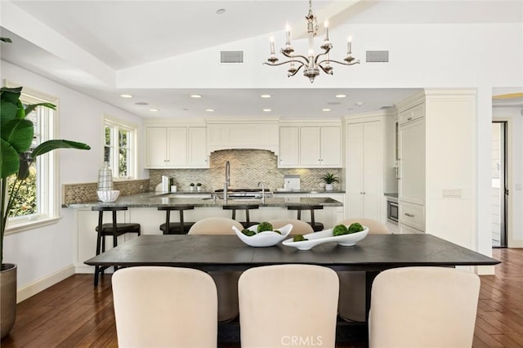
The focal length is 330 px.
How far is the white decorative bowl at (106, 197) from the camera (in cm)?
427.3
